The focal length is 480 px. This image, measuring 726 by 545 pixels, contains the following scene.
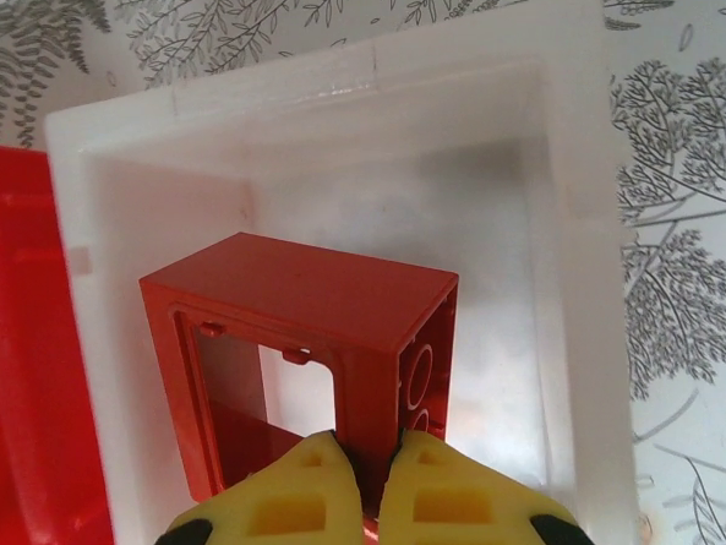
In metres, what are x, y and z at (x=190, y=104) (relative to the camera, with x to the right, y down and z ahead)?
(-0.037, -0.036, 0.102)

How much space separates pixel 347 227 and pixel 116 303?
0.277 ft

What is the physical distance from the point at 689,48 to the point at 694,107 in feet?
0.057

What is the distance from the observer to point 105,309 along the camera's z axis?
0.371 feet

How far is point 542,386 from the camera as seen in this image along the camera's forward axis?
0.531 ft

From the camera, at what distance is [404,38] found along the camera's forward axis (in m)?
0.088

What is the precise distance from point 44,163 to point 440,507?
145 millimetres

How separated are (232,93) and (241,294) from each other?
0.139 ft

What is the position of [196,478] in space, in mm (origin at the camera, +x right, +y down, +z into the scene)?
(-41, 50, 115)

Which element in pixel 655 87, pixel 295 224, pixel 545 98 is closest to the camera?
pixel 545 98

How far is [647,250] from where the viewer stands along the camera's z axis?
0.494 ft

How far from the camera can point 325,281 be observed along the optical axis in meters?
0.093

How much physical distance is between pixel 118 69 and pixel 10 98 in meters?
0.059

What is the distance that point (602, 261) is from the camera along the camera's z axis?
83mm

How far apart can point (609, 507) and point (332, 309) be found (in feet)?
0.208

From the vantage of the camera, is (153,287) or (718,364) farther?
(718,364)

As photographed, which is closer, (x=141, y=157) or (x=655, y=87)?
(x=141, y=157)

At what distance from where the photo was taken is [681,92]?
0.472 feet

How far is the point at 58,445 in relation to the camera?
0.427ft

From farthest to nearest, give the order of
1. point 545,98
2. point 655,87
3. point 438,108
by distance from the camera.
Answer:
point 655,87
point 438,108
point 545,98

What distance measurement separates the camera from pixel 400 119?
0.118 metres

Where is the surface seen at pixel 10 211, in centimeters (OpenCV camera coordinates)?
(-9.3, -1.6, 12.5)

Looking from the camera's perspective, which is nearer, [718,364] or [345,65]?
[345,65]
